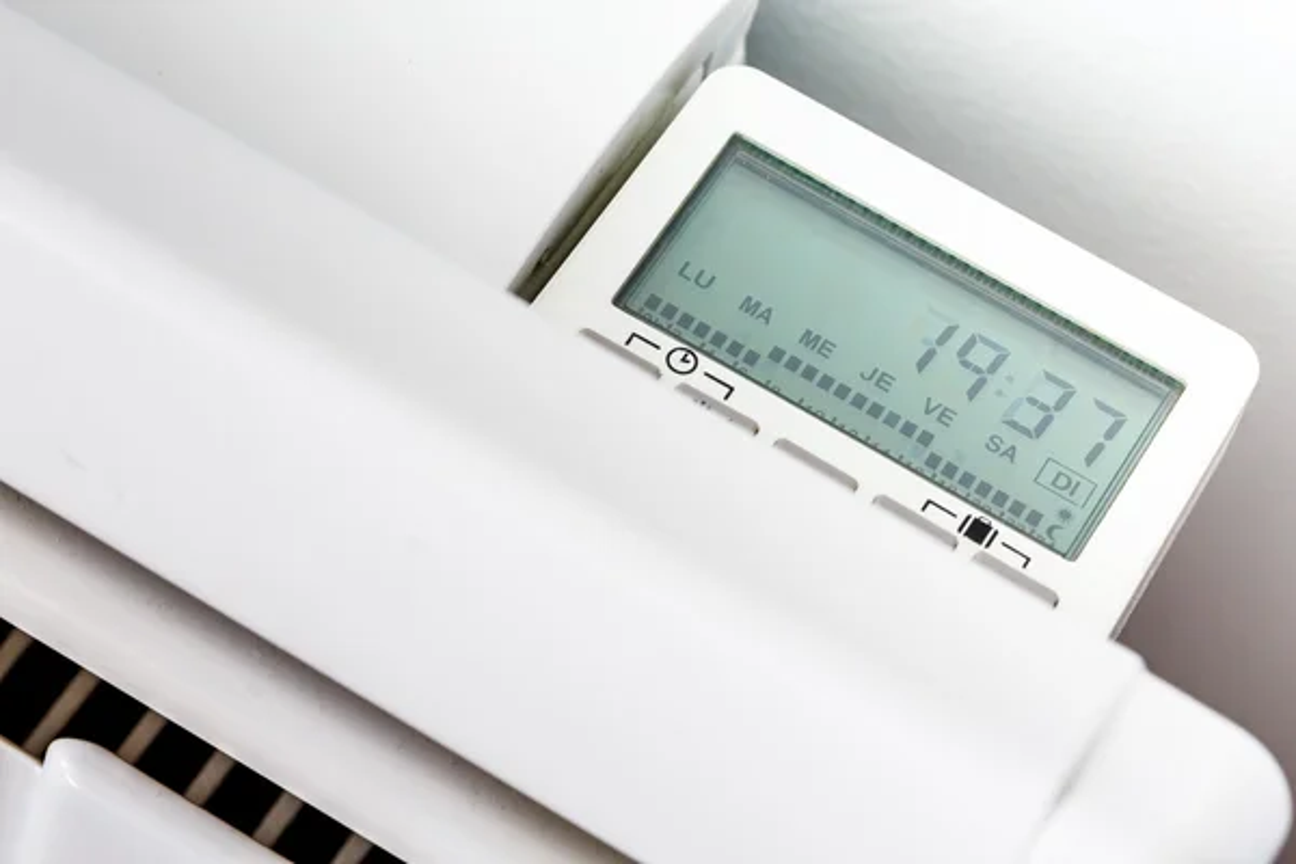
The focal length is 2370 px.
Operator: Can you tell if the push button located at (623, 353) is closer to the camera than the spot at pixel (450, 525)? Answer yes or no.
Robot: no
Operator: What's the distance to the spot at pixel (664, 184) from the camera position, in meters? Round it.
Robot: I'd estimate 0.28 m.
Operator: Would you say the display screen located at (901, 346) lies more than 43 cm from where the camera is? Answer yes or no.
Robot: no
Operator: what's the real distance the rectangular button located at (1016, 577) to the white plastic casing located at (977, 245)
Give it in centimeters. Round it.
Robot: Looks like 4 cm.
